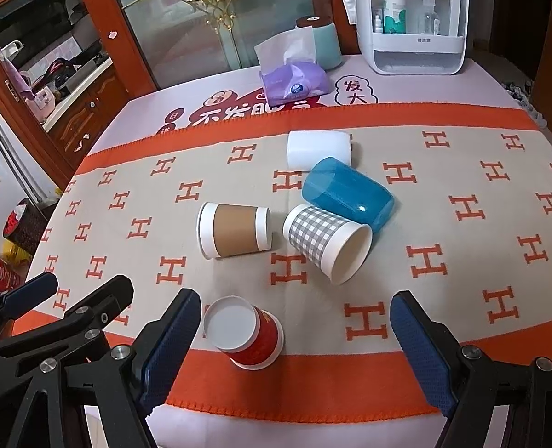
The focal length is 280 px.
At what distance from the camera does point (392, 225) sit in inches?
14.11

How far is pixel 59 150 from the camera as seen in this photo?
46.72 inches

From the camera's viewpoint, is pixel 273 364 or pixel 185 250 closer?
pixel 273 364

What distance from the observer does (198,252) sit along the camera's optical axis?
1.326ft

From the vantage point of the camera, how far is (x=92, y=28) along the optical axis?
5.110 ft

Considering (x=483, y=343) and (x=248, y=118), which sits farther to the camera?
(x=248, y=118)

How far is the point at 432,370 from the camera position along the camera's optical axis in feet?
0.239

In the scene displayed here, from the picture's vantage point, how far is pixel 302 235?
319 millimetres

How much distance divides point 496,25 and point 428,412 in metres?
3.558

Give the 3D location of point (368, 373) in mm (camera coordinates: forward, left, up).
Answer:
(262, -97, -162)

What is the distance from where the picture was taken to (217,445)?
0.246 metres

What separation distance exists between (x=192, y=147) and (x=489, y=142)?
596 millimetres

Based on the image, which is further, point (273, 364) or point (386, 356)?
point (273, 364)

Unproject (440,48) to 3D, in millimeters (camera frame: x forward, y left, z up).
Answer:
(483, -378, 415)

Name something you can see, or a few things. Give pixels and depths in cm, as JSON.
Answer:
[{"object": "red paper cup", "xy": [249, 332], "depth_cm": 24.4}, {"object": "grey checked cup", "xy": [323, 239], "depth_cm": 29.8}, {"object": "blue cup", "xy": [347, 195], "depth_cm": 33.6}, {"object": "teal roll", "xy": [324, 43], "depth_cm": 57.1}, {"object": "brown-sleeved cup", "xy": [235, 230], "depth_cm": 34.4}, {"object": "white cup", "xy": [319, 149], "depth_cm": 40.3}]

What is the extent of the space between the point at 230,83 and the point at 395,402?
2.611ft

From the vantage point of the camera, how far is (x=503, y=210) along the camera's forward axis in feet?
1.059

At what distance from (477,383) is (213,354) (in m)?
0.311
